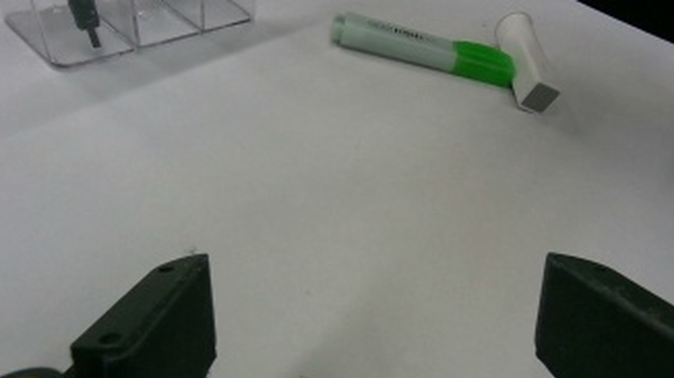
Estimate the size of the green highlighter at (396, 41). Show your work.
True size ≈ 12.0 cm
Edges: (332, 25), (513, 71)
Size in the image = √((513 - 332)² + (71 - 25)²) = 187 px
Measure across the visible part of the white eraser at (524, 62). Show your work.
True size ≈ 2.1 cm
Edges: (514, 67), (545, 55)
Size in the image = √((545 - 514)² + (67 - 55)²) = 33 px
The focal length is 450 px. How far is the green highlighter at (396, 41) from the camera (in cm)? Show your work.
Distance = focal length · true size / size in the image = 450 · 12.0 / 187 = 28.9 cm
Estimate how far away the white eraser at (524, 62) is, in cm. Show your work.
Distance = focal length · true size / size in the image = 450 · 2.1 / 33 = 28.6 cm
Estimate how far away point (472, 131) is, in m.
0.259
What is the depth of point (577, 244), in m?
0.216
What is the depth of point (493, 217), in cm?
21.5
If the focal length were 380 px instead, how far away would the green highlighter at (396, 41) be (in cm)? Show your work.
Distance = focal length · true size / size in the image = 380 · 12.0 / 187 = 24.4 cm
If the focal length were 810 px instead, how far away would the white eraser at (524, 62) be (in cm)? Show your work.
Distance = focal length · true size / size in the image = 810 · 2.1 / 33 = 51.5 cm
